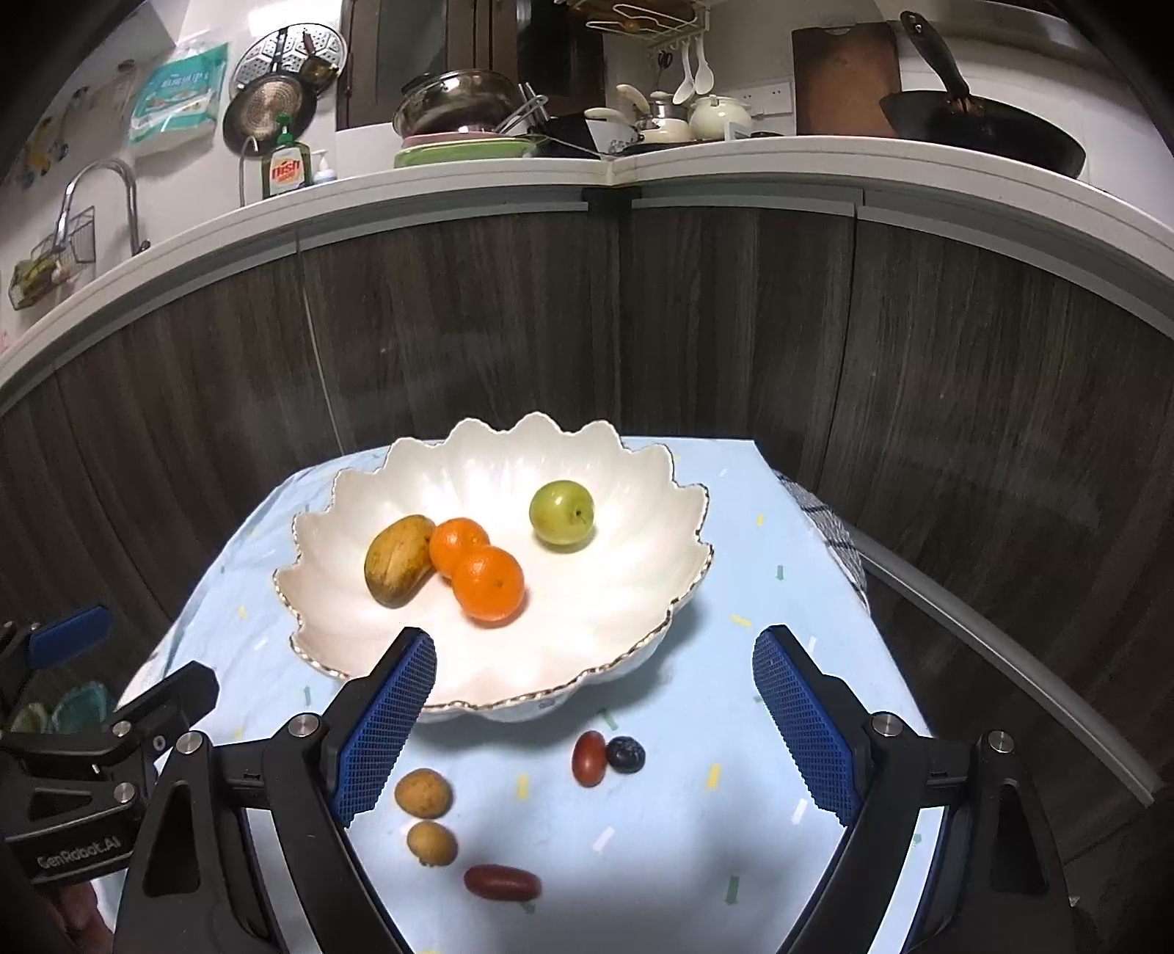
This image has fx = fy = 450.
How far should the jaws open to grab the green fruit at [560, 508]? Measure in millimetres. Roughly 47 millimetres.
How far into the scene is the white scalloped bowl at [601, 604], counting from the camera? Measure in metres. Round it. Roughly 0.29 metres.
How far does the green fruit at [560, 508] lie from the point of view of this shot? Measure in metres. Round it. Roughly 0.32 metres.
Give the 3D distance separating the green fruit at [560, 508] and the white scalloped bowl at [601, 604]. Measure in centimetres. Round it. Roughly 7 centimetres.
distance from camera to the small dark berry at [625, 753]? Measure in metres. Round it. Roughly 0.20 metres.
